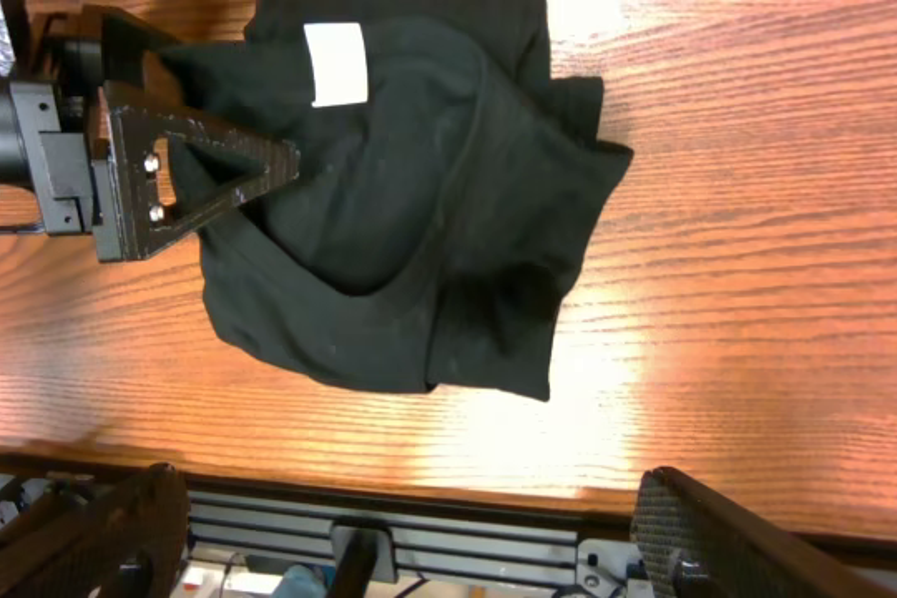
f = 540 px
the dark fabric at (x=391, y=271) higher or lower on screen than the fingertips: higher
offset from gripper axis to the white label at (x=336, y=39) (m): left by 0.038 / up by 0.077
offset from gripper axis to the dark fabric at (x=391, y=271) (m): left by 0.012 / down by 0.041
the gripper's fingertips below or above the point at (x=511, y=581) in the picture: above
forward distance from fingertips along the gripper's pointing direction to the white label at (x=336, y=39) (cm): 21.9
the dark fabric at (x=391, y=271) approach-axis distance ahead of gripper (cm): 20.8
